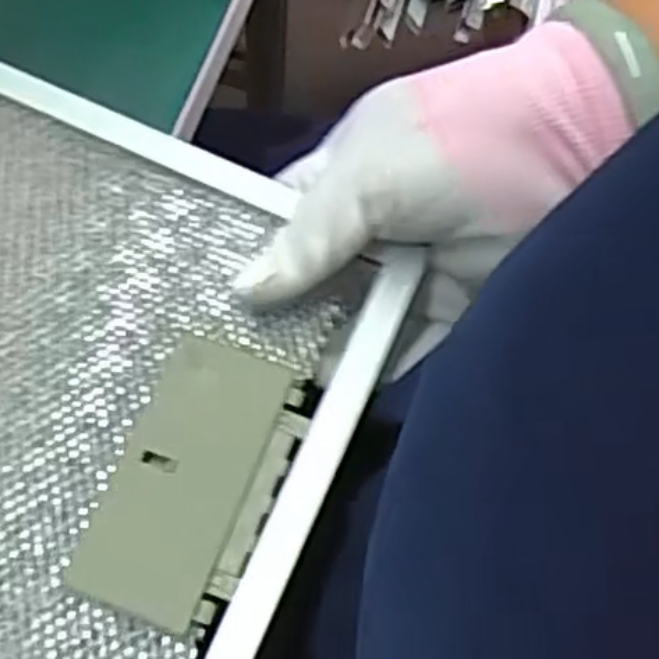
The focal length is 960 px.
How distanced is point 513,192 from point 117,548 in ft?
0.521

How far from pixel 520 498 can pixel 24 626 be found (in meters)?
0.156

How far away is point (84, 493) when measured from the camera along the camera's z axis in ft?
0.962

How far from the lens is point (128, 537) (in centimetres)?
28.5

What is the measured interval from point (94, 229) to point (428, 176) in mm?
118

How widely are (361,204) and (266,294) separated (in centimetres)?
4.2

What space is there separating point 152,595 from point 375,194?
134mm

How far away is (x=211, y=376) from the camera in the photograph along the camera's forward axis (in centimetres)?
30.8

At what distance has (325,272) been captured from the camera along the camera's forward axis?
11.88 inches

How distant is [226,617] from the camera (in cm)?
27.5

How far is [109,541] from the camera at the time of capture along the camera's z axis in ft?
0.935

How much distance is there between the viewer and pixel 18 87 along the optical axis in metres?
0.339

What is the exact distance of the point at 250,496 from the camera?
0.290m

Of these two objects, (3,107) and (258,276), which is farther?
(3,107)

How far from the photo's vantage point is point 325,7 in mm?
1326

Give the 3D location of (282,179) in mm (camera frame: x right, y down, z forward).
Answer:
(-17, -53, 336)

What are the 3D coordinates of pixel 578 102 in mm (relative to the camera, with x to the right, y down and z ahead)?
(75, -68, 287)

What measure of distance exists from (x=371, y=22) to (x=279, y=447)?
0.379 m

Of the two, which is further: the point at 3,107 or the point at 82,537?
the point at 3,107

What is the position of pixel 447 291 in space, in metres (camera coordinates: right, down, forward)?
(0.042, -0.014, 0.340)
